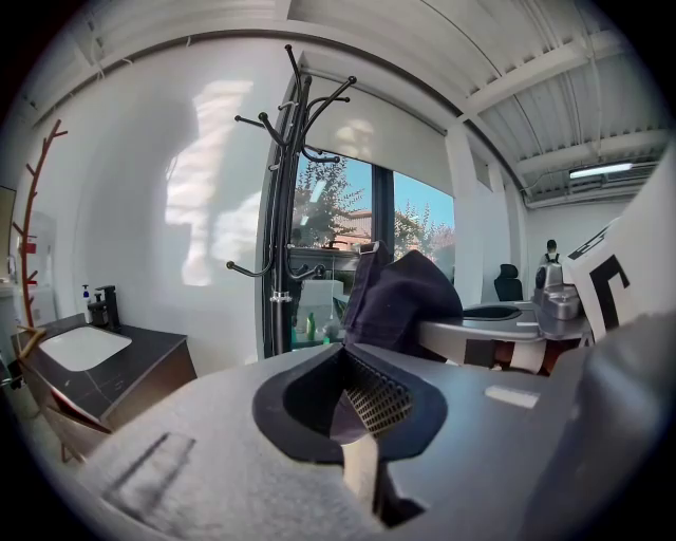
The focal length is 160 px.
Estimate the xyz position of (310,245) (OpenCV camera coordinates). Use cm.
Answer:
(-17.1, -13.3, 92.0)

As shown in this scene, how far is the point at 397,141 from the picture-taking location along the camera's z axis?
3.236 feet

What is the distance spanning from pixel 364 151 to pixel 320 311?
110.8 centimetres

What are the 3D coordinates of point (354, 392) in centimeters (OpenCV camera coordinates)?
(1.0, 8.4, 9.2)

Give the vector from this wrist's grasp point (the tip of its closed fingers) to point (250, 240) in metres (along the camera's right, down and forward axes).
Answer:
(-0.338, -0.158, 0.438)

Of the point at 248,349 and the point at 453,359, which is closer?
the point at 453,359

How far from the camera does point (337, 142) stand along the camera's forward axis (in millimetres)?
838

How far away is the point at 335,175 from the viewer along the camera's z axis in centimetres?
95.8

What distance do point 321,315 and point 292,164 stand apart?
926mm

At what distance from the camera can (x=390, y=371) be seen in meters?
0.070

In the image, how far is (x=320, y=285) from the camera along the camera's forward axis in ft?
3.359

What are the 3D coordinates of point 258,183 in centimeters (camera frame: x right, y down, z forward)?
(-31.9, -33.6, 54.7)

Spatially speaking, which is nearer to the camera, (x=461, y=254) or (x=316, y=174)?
(x=316, y=174)

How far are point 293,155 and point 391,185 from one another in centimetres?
88.4

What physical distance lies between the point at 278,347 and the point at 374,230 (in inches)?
36.29

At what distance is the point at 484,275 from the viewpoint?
1073mm

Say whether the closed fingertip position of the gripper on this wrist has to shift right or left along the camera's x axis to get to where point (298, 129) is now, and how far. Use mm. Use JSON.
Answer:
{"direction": "left", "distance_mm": 117}

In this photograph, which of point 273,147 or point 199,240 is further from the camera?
point 273,147

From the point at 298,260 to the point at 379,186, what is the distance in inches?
30.02

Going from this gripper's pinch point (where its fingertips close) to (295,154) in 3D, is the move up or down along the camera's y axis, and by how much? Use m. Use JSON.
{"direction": "up", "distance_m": 0.337}

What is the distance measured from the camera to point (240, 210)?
1.740 ft

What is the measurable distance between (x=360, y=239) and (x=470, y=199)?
44.73 inches

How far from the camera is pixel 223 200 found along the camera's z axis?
0.507m

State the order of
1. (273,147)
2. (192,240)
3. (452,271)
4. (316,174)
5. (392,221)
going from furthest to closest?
1. (452,271)
2. (392,221)
3. (316,174)
4. (273,147)
5. (192,240)

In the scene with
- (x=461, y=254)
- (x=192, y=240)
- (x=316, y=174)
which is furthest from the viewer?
(x=461, y=254)

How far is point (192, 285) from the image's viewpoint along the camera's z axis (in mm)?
474

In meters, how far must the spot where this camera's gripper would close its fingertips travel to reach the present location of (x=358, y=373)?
0.026
